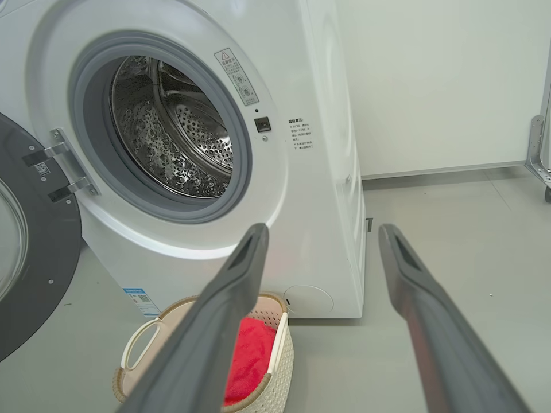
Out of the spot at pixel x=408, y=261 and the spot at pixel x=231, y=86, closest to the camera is the spot at pixel x=408, y=261.
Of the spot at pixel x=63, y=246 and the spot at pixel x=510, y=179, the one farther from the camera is the spot at pixel x=510, y=179.
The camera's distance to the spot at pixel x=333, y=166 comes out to 0.43 m.
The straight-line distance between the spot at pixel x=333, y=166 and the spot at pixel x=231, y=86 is 0.18 m.
